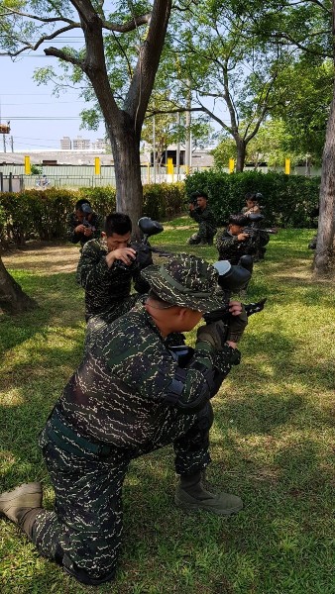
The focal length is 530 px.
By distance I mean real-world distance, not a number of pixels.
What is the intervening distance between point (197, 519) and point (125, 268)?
169cm

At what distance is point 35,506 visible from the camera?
281 cm

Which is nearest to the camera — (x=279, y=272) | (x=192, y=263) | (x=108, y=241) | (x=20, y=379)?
(x=192, y=263)

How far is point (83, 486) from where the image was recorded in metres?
2.38

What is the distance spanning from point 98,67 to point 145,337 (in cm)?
737

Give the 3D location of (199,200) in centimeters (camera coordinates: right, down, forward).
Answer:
(78, -233, 1279)

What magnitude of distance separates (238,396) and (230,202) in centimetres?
1310

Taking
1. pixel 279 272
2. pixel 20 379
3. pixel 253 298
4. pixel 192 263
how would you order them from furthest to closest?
1. pixel 279 272
2. pixel 253 298
3. pixel 20 379
4. pixel 192 263

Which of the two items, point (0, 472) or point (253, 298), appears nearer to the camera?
point (0, 472)

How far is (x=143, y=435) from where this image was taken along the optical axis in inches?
92.7

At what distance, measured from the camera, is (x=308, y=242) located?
1349 cm

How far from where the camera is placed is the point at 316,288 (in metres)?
8.18

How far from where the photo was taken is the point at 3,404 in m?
4.22

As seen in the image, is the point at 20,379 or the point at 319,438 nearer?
the point at 319,438

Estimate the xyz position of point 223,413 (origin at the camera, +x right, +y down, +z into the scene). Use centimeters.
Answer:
(44, 91, 412)

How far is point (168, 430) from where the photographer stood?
8.33 ft

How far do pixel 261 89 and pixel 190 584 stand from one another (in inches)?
765

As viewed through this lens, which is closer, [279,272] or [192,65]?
[279,272]

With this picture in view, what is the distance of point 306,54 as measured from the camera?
1593cm

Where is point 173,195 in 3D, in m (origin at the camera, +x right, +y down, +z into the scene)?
(0.26, -4.13, 21.50)

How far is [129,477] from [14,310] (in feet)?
12.1

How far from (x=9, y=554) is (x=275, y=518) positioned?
1.40m

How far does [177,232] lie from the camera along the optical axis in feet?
52.1
